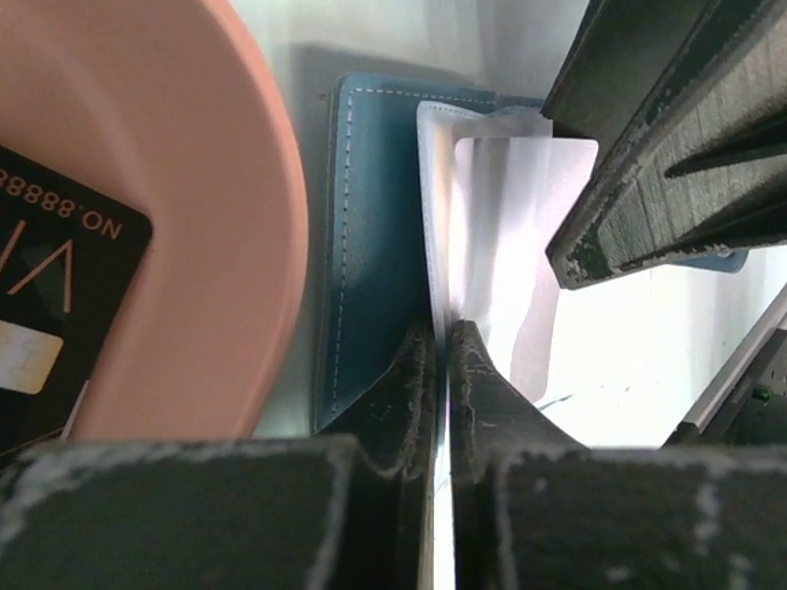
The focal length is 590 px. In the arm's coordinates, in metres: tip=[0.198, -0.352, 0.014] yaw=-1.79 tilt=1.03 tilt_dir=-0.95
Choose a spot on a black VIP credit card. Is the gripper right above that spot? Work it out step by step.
Black VIP credit card: pixel (6, 251)
Spot straight below the gripper: (431, 329)
Gap right in the picture ~ -0.088 m
Gap up in the picture ~ 0.032 m
Picture right, in the arm's axes = (cos(yaw), sin(yaw)) = (cos(-1.79), sin(-1.79)) = (-0.217, -0.976)
Picture up, in the arm's axes = (-sin(yaw), cos(yaw)) = (0.976, -0.217)
Move = gap right * picture right + gap up * picture up = -0.088 * (-0.217, -0.976) + 0.032 * (0.976, -0.217) = (0.050, 0.079) m
New position = tip + move = (0.198, -0.352) + (0.050, 0.079) = (0.248, -0.273) m
Length of the move = sqrt(0.050**2 + 0.079**2) = 0.093 m
Lined up (within 0.02 m)? 0.093 >= 0.02, so no
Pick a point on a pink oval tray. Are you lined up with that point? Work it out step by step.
Pink oval tray: pixel (66, 39)
Spot straight below the gripper: (431, 329)
Gap right in the picture ~ -0.078 m
Gap up in the picture ~ 0.060 m
Picture right, in the arm's axes = (cos(yaw), sin(yaw)) = (cos(-1.79), sin(-1.79)) = (-0.217, -0.976)
Picture up, in the arm's axes = (-sin(yaw), cos(yaw)) = (0.976, -0.217)
Move = gap right * picture right + gap up * picture up = -0.078 * (-0.217, -0.976) + 0.060 * (0.976, -0.217) = (0.075, 0.063) m
New position = tip + move = (0.198, -0.352) + (0.075, 0.063) = (0.273, -0.289) m
Length of the move = sqrt(0.075**2 + 0.063**2) = 0.098 m
Lined up (within 0.02 m)? 0.098 >= 0.02, so no
